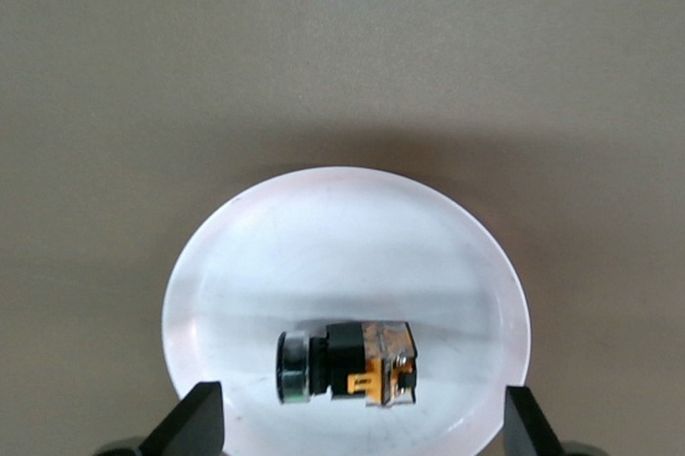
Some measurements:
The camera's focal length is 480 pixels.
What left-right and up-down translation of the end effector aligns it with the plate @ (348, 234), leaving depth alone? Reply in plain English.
Jog 1.4 cm to the left and 4.4 cm up.
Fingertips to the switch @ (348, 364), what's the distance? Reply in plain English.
6.1 cm, roughly.
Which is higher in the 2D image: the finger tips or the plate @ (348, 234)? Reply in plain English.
The plate @ (348, 234) is higher in the 2D image.
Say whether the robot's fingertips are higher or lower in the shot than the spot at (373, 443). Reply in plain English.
In the shot, the robot's fingertips appear higher than the spot at (373, 443).
